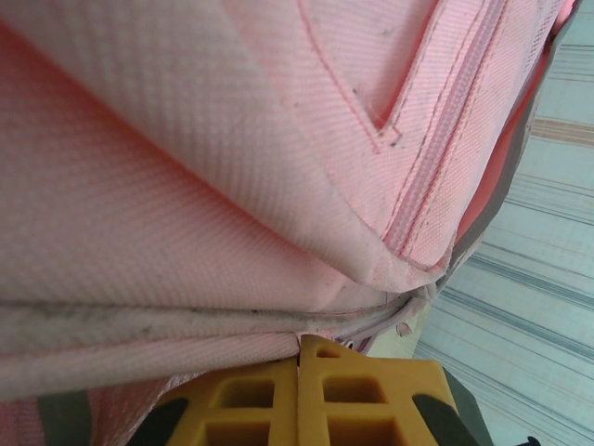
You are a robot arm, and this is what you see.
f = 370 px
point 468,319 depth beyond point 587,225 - 10 cm
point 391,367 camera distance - 7 cm
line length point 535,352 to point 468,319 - 10 cm
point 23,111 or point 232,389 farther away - point 232,389
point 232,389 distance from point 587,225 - 63 cm
